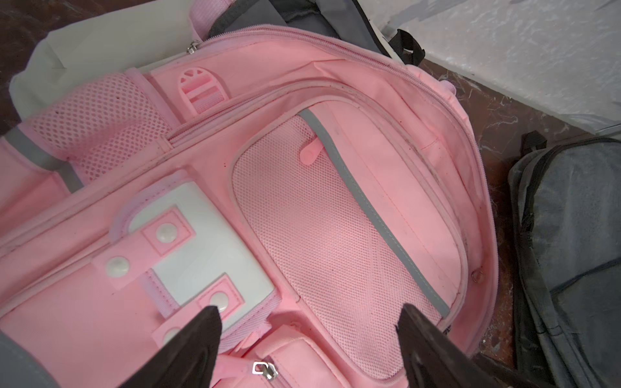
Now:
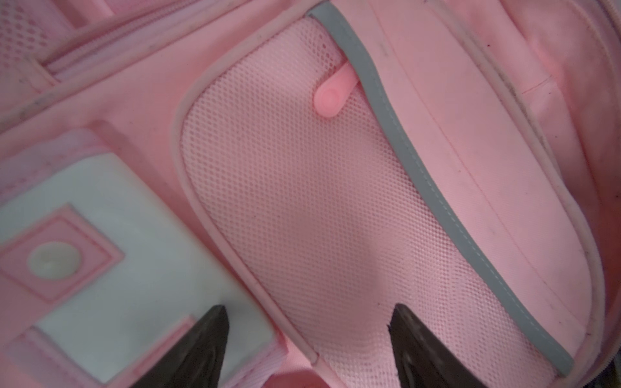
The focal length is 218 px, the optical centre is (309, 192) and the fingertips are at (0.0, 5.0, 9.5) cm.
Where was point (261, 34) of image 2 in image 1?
[274, 124]
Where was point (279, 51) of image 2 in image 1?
[282, 132]
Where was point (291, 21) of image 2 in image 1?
[289, 117]
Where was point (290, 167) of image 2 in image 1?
[286, 191]
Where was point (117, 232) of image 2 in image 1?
[194, 218]
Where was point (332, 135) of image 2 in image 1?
[310, 174]
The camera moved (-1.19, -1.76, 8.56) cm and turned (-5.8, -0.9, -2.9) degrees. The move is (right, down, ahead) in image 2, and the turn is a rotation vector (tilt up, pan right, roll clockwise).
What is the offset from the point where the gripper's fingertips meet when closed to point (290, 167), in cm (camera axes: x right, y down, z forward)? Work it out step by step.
Same point in image 1: (286, 191)
Lens distortion: small
With the camera's turn undone = (286, 191) rotated by (5.8, 0.9, 2.9) degrees = (290, 168)
Shift in y = 168 − 167 = 1 px, too small to triangulate
Estimated depth ≈ 10.4 cm
Right of the camera = (x − centre x) × depth / focal length = (290 − 309) × 10.4 / 218 = -0.9 cm
Down from the camera = (y − centre y) × depth / focal length = (167 − 192) × 10.4 / 218 = -1.2 cm
From the fingertips = (right, down, depth) − fingertips = (-0.9, -1.2, 10.4) − (0.0, 5.0, 9.5) = (-0.9, -6.2, 0.9) cm
Between the fingers? no
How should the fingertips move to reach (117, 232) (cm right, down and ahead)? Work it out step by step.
Same point in image 1: (194, 218)
Lens distortion: small
With the camera's turn undone = (194, 218) rotated by (5.8, 0.9, 2.9) degrees = (198, 190)
Shift in x = 198 − 117 = 81 px
Pixels from centre = 198 − 309 = -111 px
Depth = (focal length × move right − pixels from centre × move ahead) / shift = (218 × (-1.19) − (-111) × 8.56) / 81 = (-259.42 − (-950.16)) / 81 = 690.74 / 81 = 8.5 cm
Right of the camera ≈ -7.5 cm
Down from the camera ≈ 1.4 cm
From the fingertips = (right, down, depth) − fingertips = (-7.5, 1.4, 8.5) − (0.0, 5.0, 9.5) = (-7.5, -3.6, -1.0) cm
Between the fingers? no
